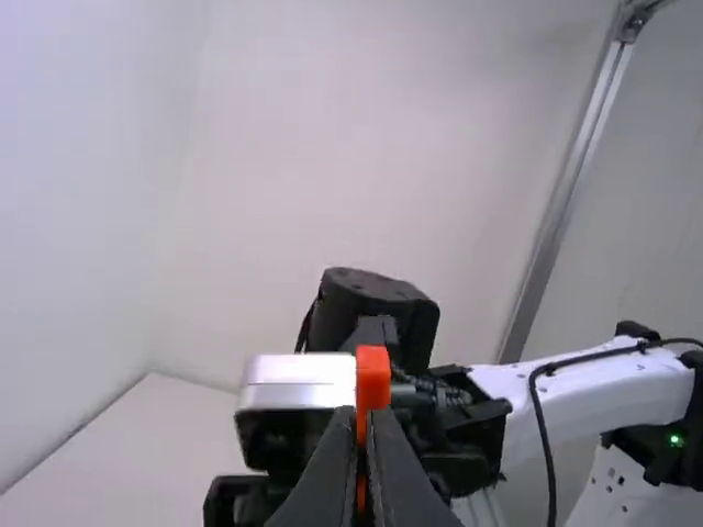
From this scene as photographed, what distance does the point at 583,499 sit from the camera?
416 millimetres

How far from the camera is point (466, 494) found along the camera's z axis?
0.871 feet

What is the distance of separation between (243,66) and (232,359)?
646 mm

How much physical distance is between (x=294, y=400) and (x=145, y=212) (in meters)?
0.831

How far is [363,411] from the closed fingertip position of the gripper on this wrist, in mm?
12

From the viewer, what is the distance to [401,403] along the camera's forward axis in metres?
0.252

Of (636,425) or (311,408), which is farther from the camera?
(636,425)

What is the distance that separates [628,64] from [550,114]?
152mm

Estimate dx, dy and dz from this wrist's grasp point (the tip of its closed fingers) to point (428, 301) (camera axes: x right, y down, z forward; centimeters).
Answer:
(4.0, -1.4, 16.3)

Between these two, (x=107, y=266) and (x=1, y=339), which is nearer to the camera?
(x=1, y=339)

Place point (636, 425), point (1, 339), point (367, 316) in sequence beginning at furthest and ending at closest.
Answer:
1. point (1, 339)
2. point (636, 425)
3. point (367, 316)

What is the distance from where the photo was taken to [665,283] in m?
0.851

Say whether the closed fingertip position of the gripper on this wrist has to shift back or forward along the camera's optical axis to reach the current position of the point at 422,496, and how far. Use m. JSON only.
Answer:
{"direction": "back", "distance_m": 0.038}

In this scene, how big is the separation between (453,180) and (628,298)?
0.430 meters

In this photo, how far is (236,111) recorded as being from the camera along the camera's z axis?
896 millimetres

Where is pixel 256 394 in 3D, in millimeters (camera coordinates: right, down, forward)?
(-35, 42, 142)

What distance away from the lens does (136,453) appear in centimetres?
75.6

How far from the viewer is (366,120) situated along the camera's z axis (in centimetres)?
88.3

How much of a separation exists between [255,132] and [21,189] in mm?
456

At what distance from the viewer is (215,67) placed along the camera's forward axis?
2.889ft

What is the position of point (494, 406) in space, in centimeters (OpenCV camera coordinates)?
(9.0, 9.3, 28.6)

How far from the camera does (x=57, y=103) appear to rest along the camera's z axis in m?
0.565

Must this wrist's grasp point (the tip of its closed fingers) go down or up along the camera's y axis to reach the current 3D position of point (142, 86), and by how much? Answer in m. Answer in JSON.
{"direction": "up", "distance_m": 0.348}

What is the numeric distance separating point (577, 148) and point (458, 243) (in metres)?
0.291

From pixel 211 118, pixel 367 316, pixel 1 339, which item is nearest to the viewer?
pixel 367 316

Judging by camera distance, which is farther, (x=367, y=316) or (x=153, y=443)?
(x=153, y=443)

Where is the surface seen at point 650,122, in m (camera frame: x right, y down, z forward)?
(0.548, -0.275, 0.803)
